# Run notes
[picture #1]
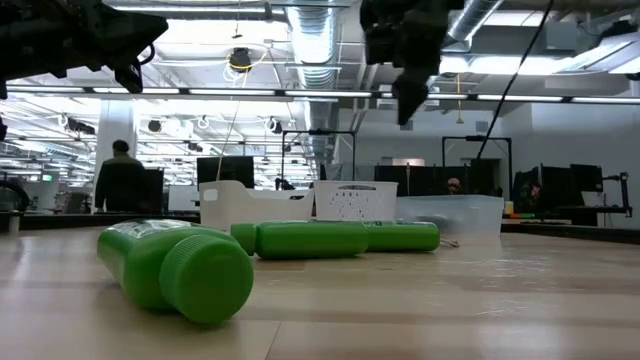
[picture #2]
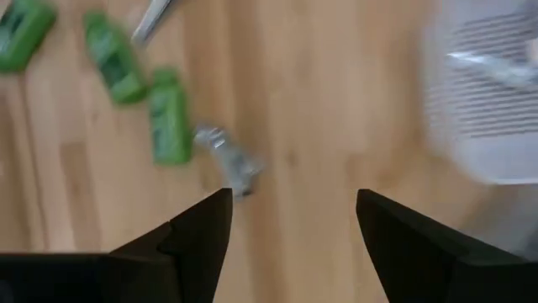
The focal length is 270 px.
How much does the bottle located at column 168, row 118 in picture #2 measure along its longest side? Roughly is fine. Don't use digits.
four inches
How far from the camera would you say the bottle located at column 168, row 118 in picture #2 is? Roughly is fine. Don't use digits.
eleven inches
